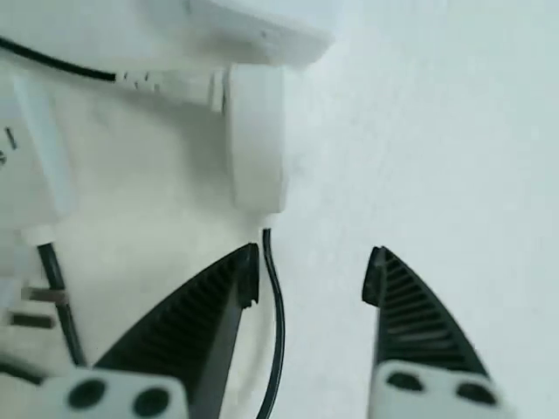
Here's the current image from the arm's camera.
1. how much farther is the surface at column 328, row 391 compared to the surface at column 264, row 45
3.6 centimeters
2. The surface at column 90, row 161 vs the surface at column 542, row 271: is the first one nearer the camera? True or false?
true
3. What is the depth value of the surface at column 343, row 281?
17.9 centimeters
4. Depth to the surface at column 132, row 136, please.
15.7 centimeters
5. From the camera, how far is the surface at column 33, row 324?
16.0 centimeters
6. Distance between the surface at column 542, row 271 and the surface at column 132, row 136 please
20.0 centimeters
